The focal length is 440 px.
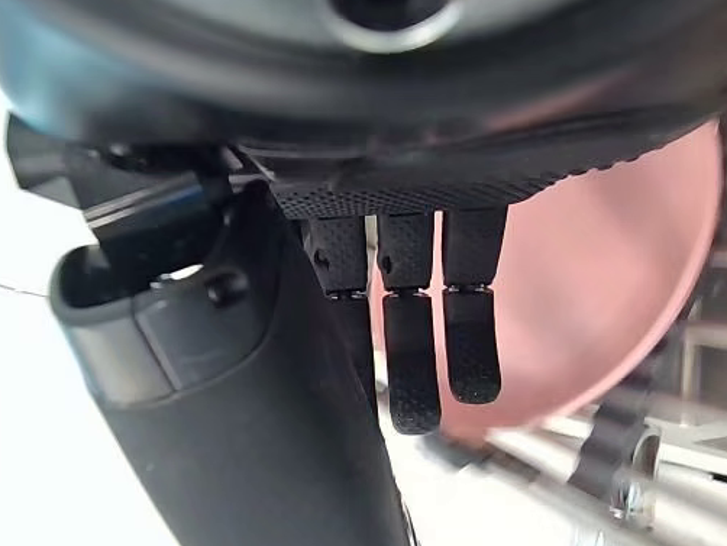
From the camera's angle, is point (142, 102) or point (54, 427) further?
point (54, 427)

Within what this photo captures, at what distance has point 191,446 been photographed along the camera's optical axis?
5.5cm

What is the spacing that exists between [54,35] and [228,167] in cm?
2.2

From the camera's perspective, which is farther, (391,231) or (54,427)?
(54,427)

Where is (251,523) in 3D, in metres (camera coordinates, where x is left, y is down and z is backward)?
(0.016, 0.035, -0.060)

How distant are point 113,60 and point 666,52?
0.060 meters

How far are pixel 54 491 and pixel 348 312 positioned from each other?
1.956 feet

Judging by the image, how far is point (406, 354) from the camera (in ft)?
0.456

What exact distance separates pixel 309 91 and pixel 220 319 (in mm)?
28

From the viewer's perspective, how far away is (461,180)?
0.070 metres

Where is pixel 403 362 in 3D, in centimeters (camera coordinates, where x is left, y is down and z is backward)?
(-1.3, 2.9, -13.8)

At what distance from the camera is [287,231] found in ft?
0.208

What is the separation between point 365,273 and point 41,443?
62.2 centimetres

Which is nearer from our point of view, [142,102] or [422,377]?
[142,102]

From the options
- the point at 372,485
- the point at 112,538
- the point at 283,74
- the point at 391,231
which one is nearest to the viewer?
the point at 283,74

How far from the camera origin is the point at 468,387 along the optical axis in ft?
0.472

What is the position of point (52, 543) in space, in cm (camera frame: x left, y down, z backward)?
(37.2, 32.5, -49.5)

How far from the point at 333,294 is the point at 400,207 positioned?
5.3cm

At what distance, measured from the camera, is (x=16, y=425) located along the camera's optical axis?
1.817ft

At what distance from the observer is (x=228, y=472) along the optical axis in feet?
0.186

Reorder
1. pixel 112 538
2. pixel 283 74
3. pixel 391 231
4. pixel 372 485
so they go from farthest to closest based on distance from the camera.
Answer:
1. pixel 112 538
2. pixel 391 231
3. pixel 372 485
4. pixel 283 74

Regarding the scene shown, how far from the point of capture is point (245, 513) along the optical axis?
2.33 inches

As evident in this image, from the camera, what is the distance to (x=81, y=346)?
50 mm
